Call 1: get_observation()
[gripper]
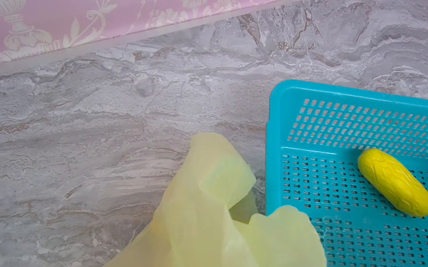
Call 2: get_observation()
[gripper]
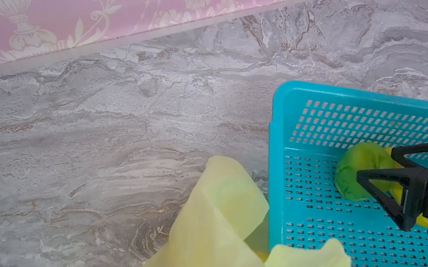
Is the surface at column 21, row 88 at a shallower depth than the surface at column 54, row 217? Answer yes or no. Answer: No.
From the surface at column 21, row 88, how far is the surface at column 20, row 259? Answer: 9.3 inches.
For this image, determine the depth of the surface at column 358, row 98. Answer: 13.3 inches.
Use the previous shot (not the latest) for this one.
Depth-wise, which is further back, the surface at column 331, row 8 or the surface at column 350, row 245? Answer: The surface at column 331, row 8.
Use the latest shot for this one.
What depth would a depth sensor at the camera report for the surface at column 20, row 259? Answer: 12.5 inches.
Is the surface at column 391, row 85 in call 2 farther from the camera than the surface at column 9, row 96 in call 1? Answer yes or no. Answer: Yes.
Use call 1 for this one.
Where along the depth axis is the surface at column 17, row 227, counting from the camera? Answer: 13.1 inches.
